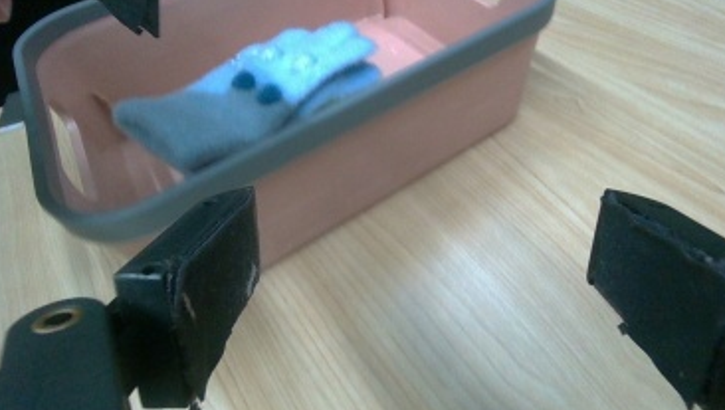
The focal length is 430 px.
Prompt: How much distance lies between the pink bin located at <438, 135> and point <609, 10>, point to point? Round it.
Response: 0.23 m

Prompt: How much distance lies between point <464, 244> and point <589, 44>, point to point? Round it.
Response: 0.21 m

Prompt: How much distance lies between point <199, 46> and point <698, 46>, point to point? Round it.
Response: 0.37 m

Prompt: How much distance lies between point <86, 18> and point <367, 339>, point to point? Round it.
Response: 0.26 m

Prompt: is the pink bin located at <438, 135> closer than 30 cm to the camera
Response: yes

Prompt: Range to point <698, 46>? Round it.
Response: 0.30 m

